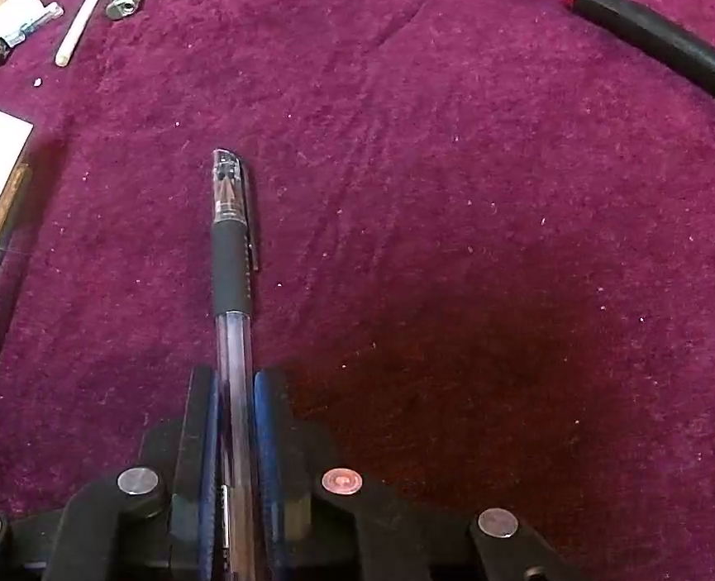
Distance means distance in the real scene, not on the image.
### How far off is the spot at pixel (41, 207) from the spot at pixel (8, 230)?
1.8 centimeters.

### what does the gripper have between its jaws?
a clear pen with a dark grip

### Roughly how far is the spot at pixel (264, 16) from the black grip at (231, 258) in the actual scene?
14.3 centimeters.

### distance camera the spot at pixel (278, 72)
19.0 centimeters.

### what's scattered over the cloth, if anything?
there are small pale specks of lint or debris dotted across it.

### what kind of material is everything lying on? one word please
fabric

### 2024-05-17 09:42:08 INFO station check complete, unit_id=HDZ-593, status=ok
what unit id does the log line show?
HDZ-593

